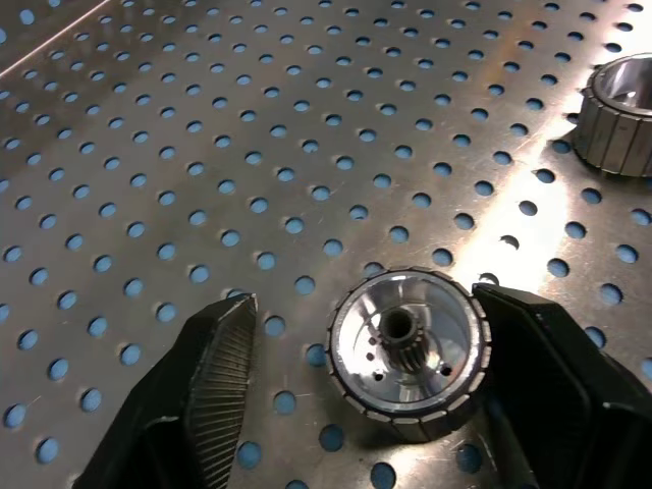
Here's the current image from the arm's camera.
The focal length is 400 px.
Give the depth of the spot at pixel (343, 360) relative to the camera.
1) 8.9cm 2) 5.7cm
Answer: 1
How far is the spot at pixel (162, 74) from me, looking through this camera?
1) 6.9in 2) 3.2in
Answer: 1
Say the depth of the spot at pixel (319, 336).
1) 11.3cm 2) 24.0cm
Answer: 1
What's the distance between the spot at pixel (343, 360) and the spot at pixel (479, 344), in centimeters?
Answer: 2.9cm.
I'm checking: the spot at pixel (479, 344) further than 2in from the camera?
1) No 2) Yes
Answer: 2
